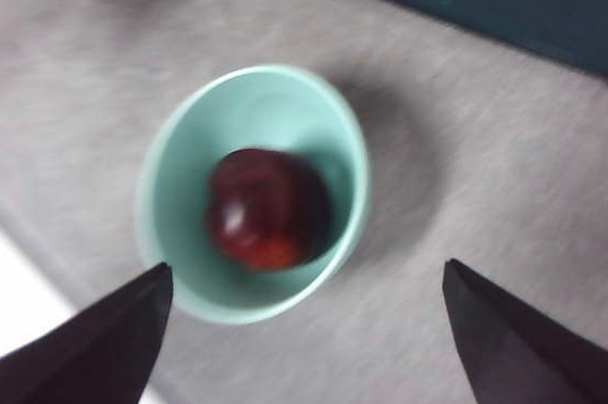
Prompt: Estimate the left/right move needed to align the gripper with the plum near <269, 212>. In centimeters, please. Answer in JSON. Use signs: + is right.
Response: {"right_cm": -1.8}

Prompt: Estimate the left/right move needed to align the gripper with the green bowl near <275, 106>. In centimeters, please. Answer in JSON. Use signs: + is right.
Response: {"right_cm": -1.8}

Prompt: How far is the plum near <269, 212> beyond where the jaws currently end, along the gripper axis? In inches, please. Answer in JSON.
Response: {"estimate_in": 3.7}

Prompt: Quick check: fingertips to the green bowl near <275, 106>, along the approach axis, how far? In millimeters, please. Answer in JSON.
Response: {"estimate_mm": 155}

